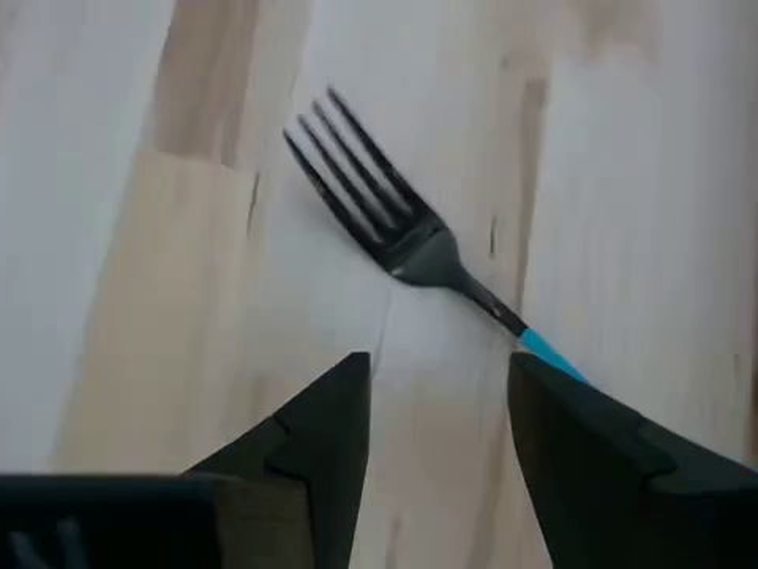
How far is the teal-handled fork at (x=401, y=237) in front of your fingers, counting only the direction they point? 0.066 m
